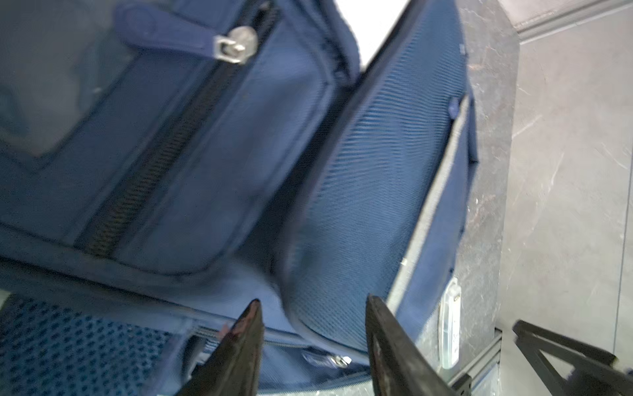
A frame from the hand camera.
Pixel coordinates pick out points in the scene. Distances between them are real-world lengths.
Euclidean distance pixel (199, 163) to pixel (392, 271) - 12.8 centimeters
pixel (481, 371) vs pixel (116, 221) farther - pixel (481, 371)
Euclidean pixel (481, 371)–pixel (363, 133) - 67.5 centimeters
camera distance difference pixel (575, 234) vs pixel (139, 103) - 41.6 centimeters
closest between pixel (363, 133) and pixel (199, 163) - pixel (199, 163)
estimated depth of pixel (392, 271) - 14.7 centimeters
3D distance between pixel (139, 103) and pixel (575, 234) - 78.3 centimeters
